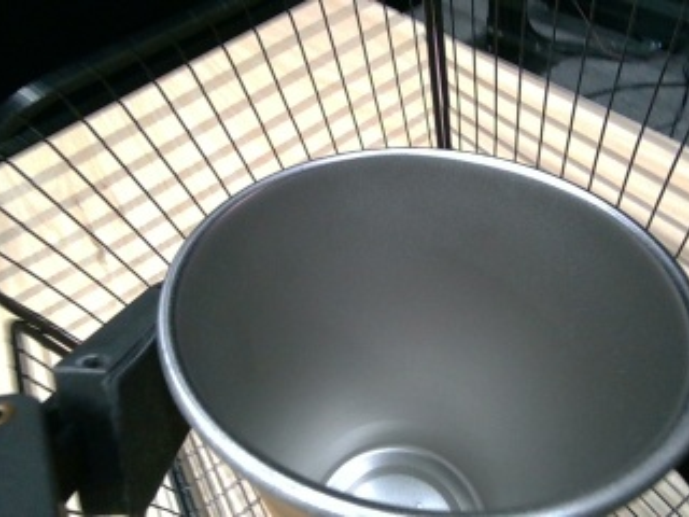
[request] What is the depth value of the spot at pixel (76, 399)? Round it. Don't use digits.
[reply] six centimetres
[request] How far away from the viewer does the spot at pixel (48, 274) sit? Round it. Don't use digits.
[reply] thirty-four centimetres
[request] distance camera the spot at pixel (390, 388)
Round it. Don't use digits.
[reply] twelve centimetres
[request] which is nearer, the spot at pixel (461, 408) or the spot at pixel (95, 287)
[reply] the spot at pixel (461, 408)
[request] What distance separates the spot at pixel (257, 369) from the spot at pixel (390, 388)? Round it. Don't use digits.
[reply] four centimetres
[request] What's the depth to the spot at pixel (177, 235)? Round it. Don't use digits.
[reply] thirty-three centimetres
